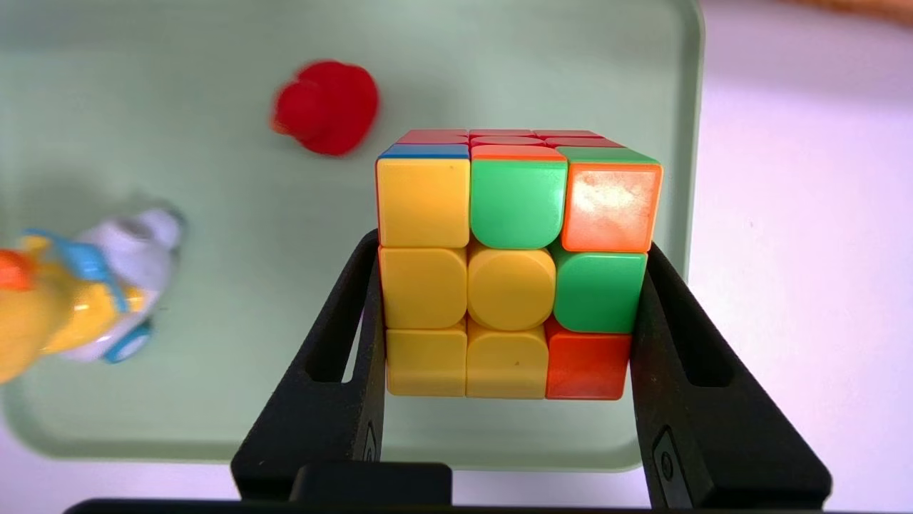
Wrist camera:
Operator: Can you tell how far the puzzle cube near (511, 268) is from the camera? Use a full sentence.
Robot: In this image, the depth of the puzzle cube near (511, 268) is roughly 10.6 cm.
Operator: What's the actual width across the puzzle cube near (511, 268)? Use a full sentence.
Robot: The puzzle cube near (511, 268) is roughly 2.0 cm across.
